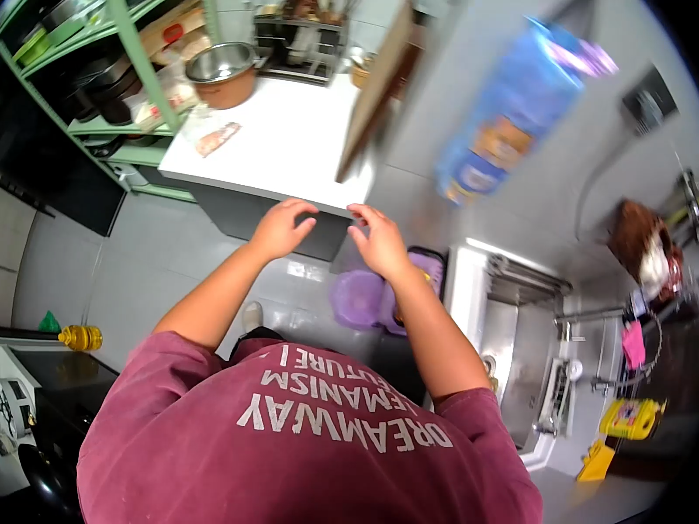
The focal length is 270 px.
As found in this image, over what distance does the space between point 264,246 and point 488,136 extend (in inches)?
13.17

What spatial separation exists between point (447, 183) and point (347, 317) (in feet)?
2.853

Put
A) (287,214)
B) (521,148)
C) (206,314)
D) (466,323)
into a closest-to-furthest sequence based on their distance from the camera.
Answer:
1. (521,148)
2. (206,314)
3. (287,214)
4. (466,323)

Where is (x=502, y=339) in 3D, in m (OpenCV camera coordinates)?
(0.597, 0.295, 0.890)

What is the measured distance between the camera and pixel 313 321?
1.427 m

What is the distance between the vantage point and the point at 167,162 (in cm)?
62.2

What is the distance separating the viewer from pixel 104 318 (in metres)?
1.032

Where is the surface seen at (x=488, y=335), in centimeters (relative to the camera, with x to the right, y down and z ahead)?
(53.3, 27.5, 89.7)

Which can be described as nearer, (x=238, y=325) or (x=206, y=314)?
(x=206, y=314)

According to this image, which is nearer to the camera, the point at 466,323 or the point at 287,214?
the point at 287,214

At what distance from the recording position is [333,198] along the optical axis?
0.684 meters

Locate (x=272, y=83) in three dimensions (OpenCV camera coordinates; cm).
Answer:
(-23.9, -58.9, 71.3)

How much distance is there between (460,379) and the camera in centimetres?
32.7

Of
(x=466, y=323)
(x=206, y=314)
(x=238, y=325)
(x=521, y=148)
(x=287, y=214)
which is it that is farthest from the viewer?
(x=238, y=325)

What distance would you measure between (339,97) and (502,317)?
38.67 inches

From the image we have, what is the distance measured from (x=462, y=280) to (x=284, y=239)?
0.505 metres

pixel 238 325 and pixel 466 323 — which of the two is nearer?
pixel 466 323

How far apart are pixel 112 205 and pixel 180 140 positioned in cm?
101.8

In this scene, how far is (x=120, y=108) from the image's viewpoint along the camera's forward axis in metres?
0.539

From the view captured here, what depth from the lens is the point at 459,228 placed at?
707mm

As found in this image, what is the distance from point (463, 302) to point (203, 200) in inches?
37.67

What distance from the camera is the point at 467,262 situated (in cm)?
69.6

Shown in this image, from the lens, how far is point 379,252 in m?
0.404
